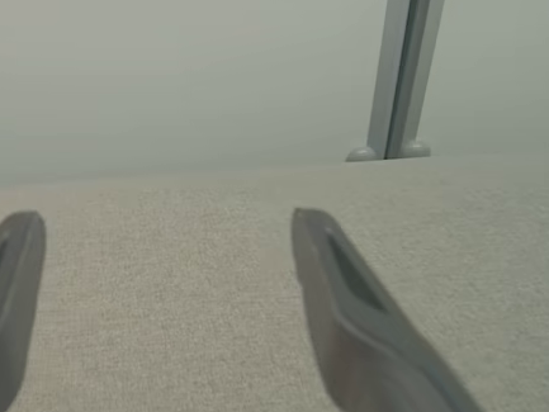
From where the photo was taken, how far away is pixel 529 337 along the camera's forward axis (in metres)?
0.334

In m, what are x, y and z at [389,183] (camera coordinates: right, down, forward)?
(0.086, -0.018, 0.491)

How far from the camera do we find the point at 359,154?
0.846 meters

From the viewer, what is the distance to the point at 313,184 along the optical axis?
18.90 inches

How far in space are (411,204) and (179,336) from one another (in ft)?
0.683

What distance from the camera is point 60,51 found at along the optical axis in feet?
2.209

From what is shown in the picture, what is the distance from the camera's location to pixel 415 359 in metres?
0.079

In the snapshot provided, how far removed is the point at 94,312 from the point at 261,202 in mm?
161

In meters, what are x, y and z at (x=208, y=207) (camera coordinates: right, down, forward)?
(-0.047, 0.001, 0.440)

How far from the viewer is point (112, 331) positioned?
31.7 cm

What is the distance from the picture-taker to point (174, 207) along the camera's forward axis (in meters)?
0.439

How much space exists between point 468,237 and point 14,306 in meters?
0.370

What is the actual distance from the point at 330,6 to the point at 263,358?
52.9 centimetres

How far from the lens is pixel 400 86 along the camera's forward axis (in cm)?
82.4

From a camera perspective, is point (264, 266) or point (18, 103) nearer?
point (264, 266)

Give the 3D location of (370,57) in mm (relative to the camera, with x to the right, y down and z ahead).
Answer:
(115, -181, 780)

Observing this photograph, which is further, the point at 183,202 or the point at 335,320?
the point at 183,202

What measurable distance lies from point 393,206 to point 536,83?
0.505m

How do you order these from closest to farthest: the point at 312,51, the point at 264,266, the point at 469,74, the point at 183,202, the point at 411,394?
the point at 411,394, the point at 264,266, the point at 183,202, the point at 312,51, the point at 469,74

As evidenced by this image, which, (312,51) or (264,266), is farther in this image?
(312,51)

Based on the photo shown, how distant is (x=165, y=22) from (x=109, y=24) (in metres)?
0.063

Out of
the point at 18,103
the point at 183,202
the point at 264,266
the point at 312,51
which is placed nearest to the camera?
the point at 264,266

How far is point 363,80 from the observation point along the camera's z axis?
79.4 centimetres
